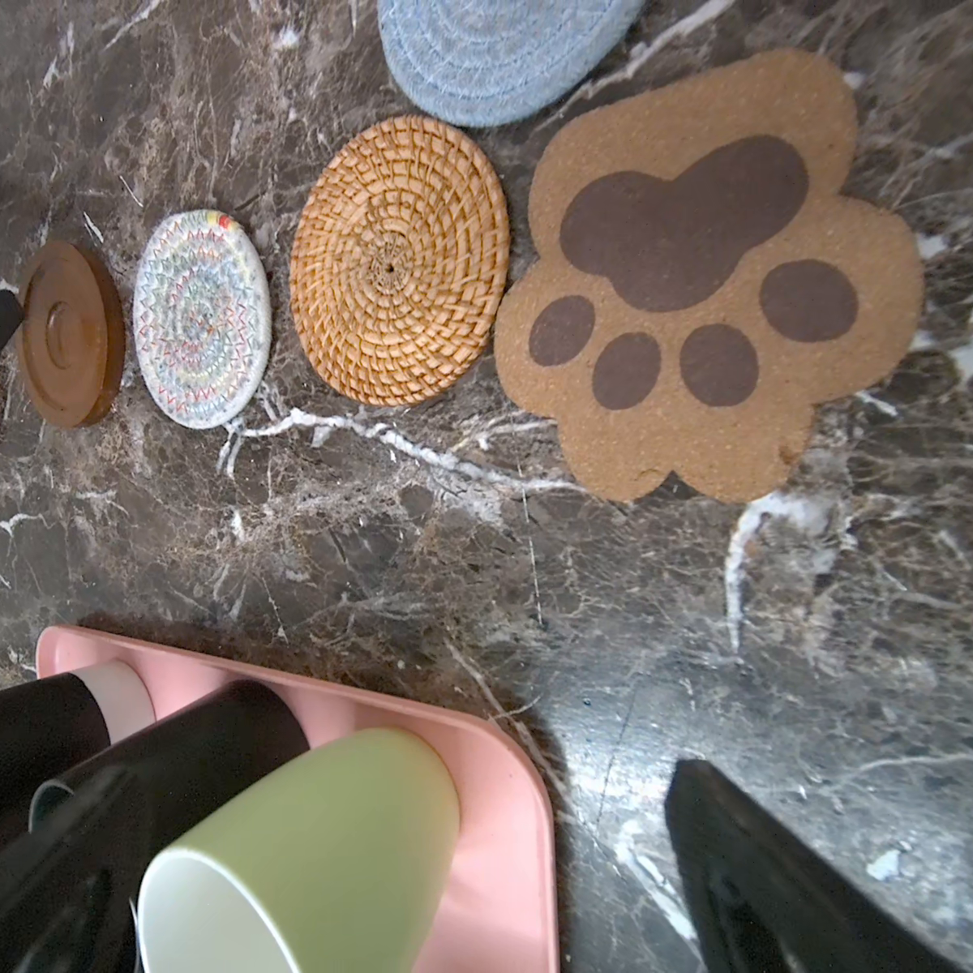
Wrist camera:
<question>After going 300mm forward, am I still short of the rough tan rattan coaster near (400, 256)? Return a boolean.</question>
<answer>False</answer>
<question>After going 80mm forward, am I still short of the grainy matt brown paw-shaped coaster near (709, 278)? Return a boolean.</question>
<answer>True</answer>
<question>By how much, and which way, is the grainy matt brown paw-shaped coaster near (709, 278) off to the side of the gripper in mm?</question>
<answer>Maybe 95mm to the right.</answer>
